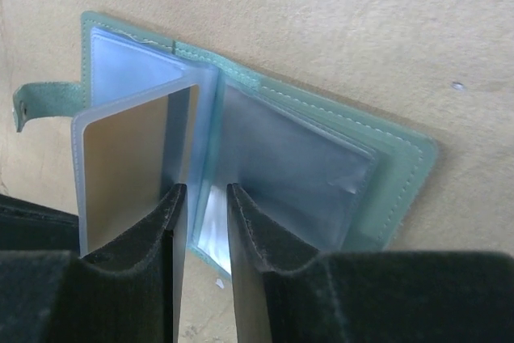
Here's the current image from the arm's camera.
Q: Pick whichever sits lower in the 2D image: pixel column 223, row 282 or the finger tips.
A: pixel column 223, row 282
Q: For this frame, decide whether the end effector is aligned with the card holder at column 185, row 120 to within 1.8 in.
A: yep
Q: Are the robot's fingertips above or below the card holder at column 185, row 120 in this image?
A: below
